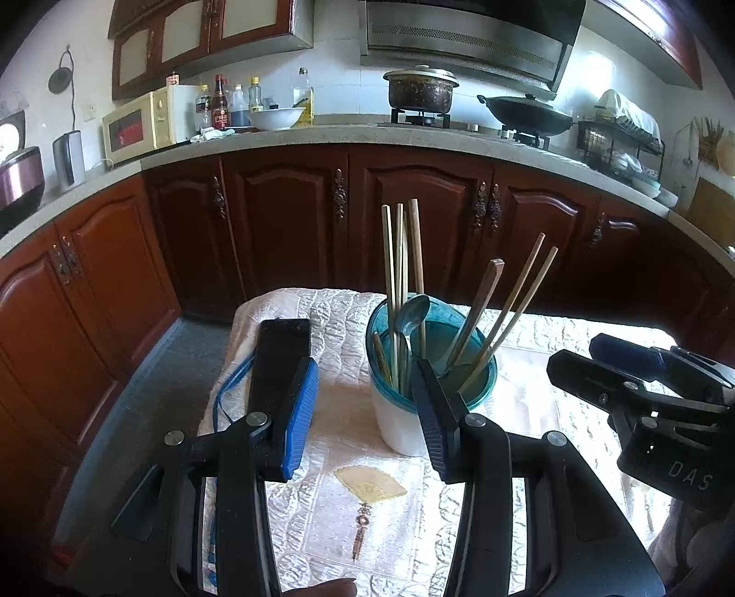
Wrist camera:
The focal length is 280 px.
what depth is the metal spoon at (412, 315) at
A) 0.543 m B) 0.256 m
B
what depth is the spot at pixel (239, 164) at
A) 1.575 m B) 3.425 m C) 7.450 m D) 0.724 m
D
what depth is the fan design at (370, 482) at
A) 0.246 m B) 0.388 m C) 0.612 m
A
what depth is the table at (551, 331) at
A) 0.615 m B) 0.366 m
B
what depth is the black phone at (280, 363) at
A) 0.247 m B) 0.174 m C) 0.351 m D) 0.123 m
C
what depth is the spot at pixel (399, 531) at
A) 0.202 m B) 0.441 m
A
